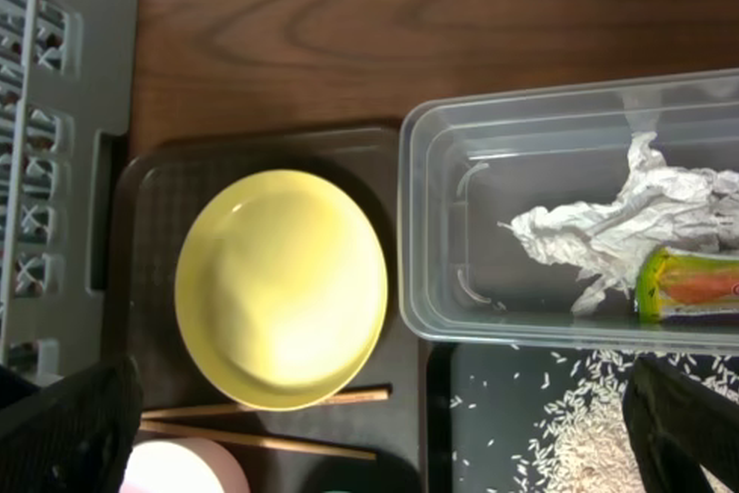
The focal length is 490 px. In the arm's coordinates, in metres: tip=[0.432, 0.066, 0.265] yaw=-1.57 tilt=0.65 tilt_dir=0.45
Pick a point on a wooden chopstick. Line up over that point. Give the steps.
Wooden chopstick: at (271, 442)
Going straight down, the gripper lands at: (479, 333)
Gap right in the image ≈ -0.176 m
Gap up in the image ≈ -0.098 m
Image right, in the arm's axes = (cos(yaw), sin(yaw)) = (cos(-1.57), sin(-1.57)) = (0.001, -1.000)
Image up, in the arm's axes = (-sin(yaw), cos(yaw)) = (1.000, 0.001)
Move = gap right × image right + gap up × image up = -0.176 × (0.001, -1.000) + (-0.098) × (1.000, 0.001) = (-0.098, 0.176) m
Goal = tip + move = (0.432, 0.066) + (-0.098, 0.176) = (0.334, 0.242) m
Length of the move = √((-0.098)² + 0.176²) = 0.201 m
Lined up to begin with (within 0.02 m)? 0.201 ≥ 0.02, so no
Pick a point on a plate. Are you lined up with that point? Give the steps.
Plate: at (281, 275)
Going straight down, the gripper lands at: (479, 333)
Gap right in the image ≈ -0.171 m
Gap up in the image ≈ 0.033 m
Image right, in the arm's axes = (cos(yaw), sin(yaw)) = (cos(-1.57), sin(-1.57)) = (0.001, -1.000)
Image up, in the arm's axes = (-sin(yaw), cos(yaw)) = (1.000, 0.001)
Move = gap right × image right + gap up × image up = -0.171 × (0.001, -1.000) + 0.033 × (1.000, 0.001) = (0.033, 0.171) m
Goal = tip + move = (0.432, 0.066) + (0.033, 0.171) = (0.465, 0.237) m
Length of the move = √(0.033² + 0.171²) = 0.174 m
Lined up (within 0.02 m)? 0.174 ≥ 0.02, so no
